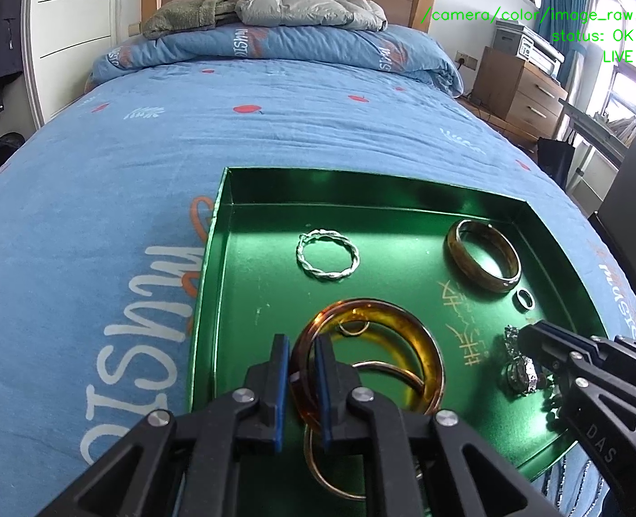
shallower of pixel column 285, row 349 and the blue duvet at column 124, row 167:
pixel column 285, row 349
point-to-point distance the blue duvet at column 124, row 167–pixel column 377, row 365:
29.7 centimeters
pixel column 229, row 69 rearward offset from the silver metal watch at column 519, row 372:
50.0 centimeters
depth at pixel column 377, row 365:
12.9 centimeters
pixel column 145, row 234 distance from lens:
17.2 centimeters
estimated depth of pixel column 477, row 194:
22.3 centimeters
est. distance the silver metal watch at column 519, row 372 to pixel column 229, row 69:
87.5 centimeters
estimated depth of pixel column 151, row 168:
23.0 centimeters
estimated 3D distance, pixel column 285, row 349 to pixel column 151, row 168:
23.3 centimeters
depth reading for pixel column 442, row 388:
11.4 centimeters
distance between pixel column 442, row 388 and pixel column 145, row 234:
21.1 centimeters
